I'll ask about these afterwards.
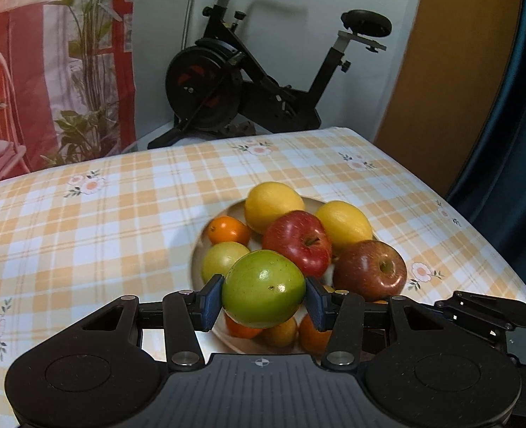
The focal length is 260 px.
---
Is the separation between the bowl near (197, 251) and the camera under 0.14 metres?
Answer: No.
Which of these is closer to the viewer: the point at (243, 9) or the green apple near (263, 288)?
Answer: The green apple near (263, 288).
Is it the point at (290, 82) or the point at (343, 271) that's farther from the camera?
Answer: The point at (290, 82).
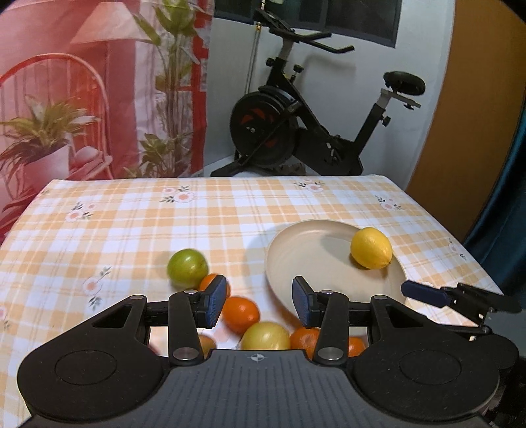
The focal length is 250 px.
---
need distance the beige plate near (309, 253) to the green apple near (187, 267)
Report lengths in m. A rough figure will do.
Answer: Roughly 0.17 metres.
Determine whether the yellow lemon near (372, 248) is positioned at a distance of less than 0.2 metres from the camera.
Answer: No.
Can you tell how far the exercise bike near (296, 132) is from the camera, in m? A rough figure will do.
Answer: Roughly 1.26 metres.
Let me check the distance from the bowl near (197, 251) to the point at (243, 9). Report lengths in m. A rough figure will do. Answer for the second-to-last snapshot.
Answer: Roughly 1.45 metres.
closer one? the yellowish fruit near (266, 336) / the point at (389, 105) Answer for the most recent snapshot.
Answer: The yellowish fruit near (266, 336).
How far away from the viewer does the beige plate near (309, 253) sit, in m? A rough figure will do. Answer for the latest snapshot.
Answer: Roughly 0.33 metres.
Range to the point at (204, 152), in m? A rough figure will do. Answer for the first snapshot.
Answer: Roughly 0.40 metres.
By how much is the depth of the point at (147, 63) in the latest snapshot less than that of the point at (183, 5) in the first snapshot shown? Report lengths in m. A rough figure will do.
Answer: 0.53 metres.
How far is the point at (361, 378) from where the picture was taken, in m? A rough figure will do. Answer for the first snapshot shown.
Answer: Roughly 0.05 metres.
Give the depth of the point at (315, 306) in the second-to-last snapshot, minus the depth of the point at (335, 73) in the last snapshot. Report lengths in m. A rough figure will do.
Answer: -1.08 metres.
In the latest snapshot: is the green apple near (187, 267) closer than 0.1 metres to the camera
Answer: No.
